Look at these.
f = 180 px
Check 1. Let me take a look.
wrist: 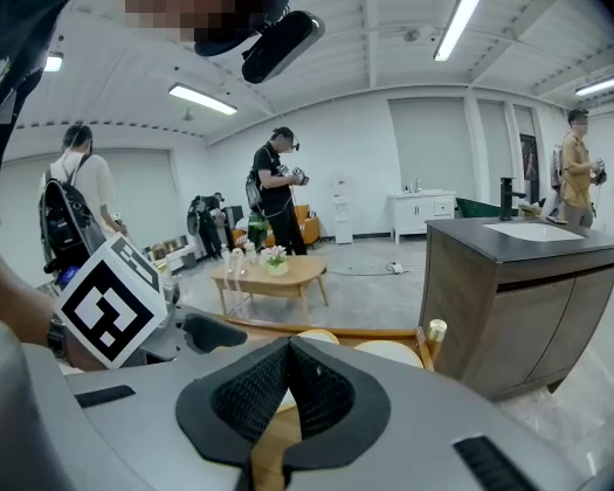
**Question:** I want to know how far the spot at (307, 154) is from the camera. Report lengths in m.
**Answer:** 3.18 m.

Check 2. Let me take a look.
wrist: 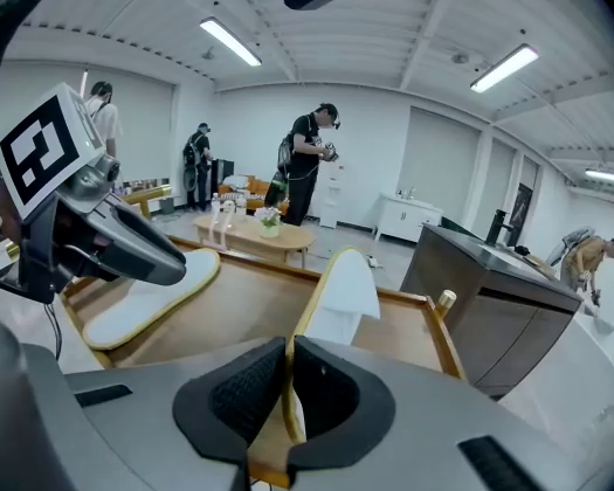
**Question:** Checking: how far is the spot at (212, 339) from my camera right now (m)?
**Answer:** Estimated at 0.19 m.

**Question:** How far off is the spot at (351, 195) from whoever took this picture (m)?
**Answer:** Somewhere near 3.24 m.

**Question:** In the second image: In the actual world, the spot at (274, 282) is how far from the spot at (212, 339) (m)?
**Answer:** About 0.14 m.

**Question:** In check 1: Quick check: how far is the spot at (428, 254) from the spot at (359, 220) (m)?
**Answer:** 2.64 m or so.

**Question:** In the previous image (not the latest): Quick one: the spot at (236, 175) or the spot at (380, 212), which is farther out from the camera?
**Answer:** The spot at (236, 175) sits farther back.

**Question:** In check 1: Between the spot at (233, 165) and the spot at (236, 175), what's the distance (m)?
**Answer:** It's about 0.26 m.

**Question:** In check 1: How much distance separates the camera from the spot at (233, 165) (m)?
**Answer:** I'd estimate 3.61 m.

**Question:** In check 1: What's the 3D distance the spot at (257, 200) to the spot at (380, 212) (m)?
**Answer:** About 2.38 m apart.

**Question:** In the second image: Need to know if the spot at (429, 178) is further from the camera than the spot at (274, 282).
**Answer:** yep

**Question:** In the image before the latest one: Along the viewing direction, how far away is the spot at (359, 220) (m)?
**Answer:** The spot at (359, 220) sits about 3.27 m away.

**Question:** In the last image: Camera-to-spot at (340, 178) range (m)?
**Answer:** The camera is 3.01 m from the spot at (340, 178).

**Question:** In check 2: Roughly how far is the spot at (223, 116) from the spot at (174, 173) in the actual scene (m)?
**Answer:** Somewhere around 1.65 m.

